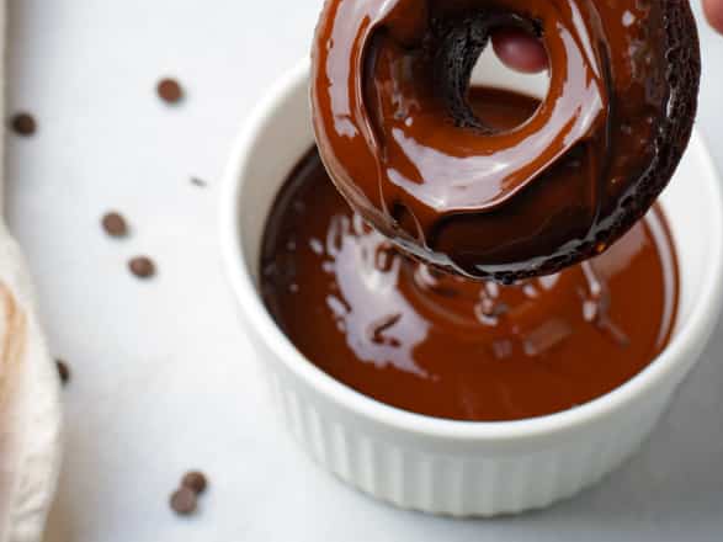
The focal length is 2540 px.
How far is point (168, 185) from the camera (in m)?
0.588
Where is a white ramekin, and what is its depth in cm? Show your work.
Location: (455, 444)
Endpoints: (233, 291), (668, 403)
Apparent size = √((668 - 233)² + (403 - 291)²) = 449 px
Real size ≈ 9.0 cm
Distance = focal length × real size / apparent size = 2540 × 9.0 / 449 = 50.9 cm
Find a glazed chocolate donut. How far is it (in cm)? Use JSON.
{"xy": [437, 49], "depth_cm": 43.8}
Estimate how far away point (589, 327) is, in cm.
51.8
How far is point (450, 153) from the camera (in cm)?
42.7
